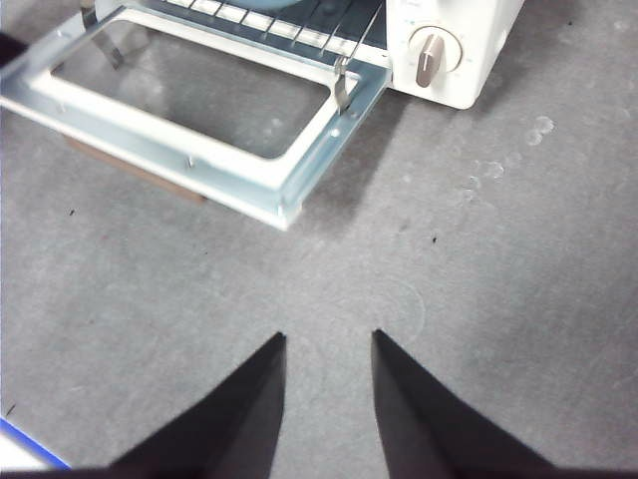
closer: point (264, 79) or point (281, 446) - point (281, 446)
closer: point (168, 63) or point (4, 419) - point (4, 419)
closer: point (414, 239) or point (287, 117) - point (414, 239)
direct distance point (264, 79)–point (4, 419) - 34.0 cm
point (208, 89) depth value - 41.8 cm
